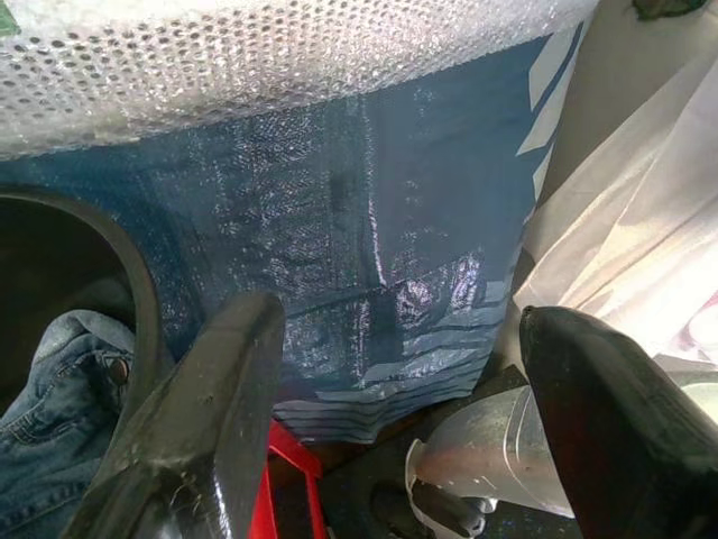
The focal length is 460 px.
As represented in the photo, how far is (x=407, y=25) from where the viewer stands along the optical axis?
0.28 m

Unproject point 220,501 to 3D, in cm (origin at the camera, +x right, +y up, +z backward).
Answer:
(-1.9, -3.1, -6.1)

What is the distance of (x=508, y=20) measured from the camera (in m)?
0.33

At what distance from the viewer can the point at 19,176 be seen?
0.26 m

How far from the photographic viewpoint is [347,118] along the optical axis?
324 millimetres

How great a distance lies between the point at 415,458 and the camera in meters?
0.52

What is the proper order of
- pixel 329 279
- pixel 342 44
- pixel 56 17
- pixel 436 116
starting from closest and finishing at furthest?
pixel 56 17 < pixel 342 44 < pixel 436 116 < pixel 329 279

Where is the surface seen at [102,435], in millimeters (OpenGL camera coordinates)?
(-172, -108, -299)

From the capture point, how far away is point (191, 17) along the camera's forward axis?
221 millimetres

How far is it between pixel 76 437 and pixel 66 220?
0.14 metres

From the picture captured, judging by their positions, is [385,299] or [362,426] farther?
[362,426]

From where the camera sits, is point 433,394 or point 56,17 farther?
point 433,394

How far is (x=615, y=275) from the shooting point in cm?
52.3

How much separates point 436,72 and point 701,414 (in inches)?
12.54

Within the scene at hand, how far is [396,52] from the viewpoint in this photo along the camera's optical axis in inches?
11.67

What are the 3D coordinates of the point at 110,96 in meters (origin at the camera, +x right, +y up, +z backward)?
(-0.133, 0.093, -0.237)

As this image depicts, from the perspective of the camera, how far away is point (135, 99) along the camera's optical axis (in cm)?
24.4

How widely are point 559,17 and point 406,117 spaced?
0.14 metres

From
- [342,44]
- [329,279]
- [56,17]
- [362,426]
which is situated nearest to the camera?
[56,17]

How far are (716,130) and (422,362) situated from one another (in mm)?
405

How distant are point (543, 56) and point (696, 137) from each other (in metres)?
0.15

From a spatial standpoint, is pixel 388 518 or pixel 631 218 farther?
pixel 388 518

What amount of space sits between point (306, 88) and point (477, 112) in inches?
6.45
